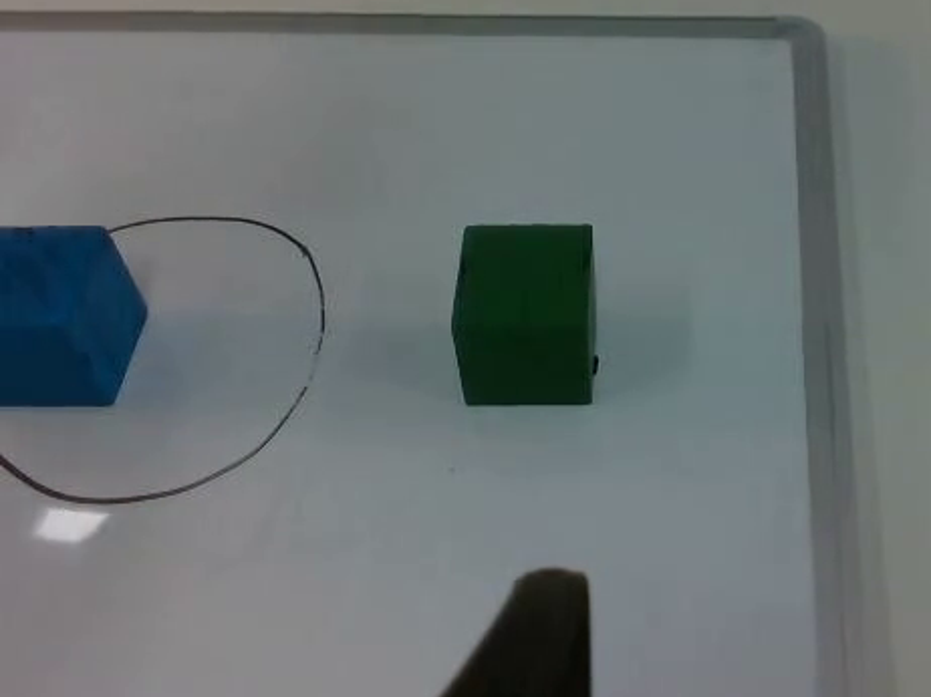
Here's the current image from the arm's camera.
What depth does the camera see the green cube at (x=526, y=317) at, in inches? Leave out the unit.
17

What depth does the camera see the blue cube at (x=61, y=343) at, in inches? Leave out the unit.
18

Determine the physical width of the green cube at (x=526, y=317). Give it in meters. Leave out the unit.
0.05

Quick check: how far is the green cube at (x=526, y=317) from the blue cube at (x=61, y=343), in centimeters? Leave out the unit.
17

